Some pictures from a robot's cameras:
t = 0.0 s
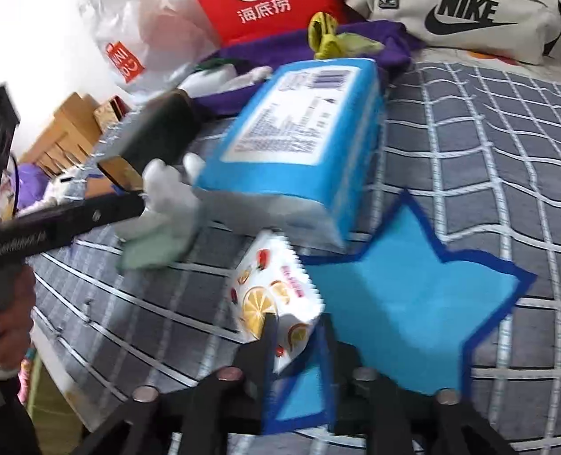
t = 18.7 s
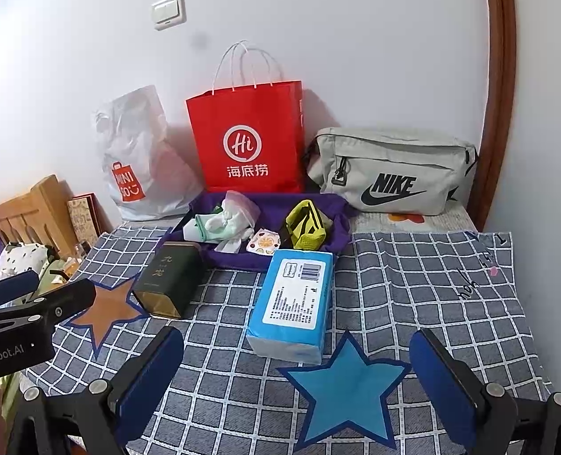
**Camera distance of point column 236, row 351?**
Relative to the camera, point column 236, row 351 sits at a depth of 34.2 cm.

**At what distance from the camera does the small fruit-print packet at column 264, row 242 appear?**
Relative to the camera, the small fruit-print packet at column 264, row 242 sits at a depth of 50.9 cm.

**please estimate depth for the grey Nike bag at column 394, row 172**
From the viewpoint of this photo, the grey Nike bag at column 394, row 172 is 52.1 cm away.

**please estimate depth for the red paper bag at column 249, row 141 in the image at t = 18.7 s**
The estimated depth of the red paper bag at column 249, row 141 in the image at t = 18.7 s from the camera is 56.0 cm.

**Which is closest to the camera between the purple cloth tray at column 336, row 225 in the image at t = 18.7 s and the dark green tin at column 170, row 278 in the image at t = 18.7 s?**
Between the purple cloth tray at column 336, row 225 in the image at t = 18.7 s and the dark green tin at column 170, row 278 in the image at t = 18.7 s, the one closer to the camera is the dark green tin.

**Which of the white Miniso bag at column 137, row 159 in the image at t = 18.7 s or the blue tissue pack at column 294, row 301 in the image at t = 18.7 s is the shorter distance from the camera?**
Measured from the camera, the closer of the white Miniso bag at column 137, row 159 in the image at t = 18.7 s and the blue tissue pack at column 294, row 301 in the image at t = 18.7 s is the blue tissue pack.

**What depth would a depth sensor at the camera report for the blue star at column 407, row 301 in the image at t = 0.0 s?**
The distance between the lens and the blue star at column 407, row 301 in the image at t = 0.0 s is 12.9 cm.

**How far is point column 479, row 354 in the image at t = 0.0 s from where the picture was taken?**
Point column 479, row 354 in the image at t = 0.0 s has a depth from the camera of 9.7 cm.

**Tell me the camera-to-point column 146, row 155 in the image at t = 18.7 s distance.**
The range from the camera to point column 146, row 155 in the image at t = 18.7 s is 52.5 cm.

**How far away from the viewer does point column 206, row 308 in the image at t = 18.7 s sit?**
Point column 206, row 308 in the image at t = 18.7 s sits 40.8 cm from the camera.

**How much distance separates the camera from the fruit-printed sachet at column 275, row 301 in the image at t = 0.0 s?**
The depth of the fruit-printed sachet at column 275, row 301 in the image at t = 0.0 s is 13.2 cm.

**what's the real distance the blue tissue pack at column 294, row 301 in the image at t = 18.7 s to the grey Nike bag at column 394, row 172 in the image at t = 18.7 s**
distance from the blue tissue pack at column 294, row 301 in the image at t = 18.7 s to the grey Nike bag at column 394, row 172 in the image at t = 18.7 s is roughly 35.3 cm

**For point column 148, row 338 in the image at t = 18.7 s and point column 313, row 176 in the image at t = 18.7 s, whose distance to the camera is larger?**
Given point column 148, row 338 in the image at t = 18.7 s and point column 313, row 176 in the image at t = 18.7 s, the farther one from the lens is point column 313, row 176 in the image at t = 18.7 s.

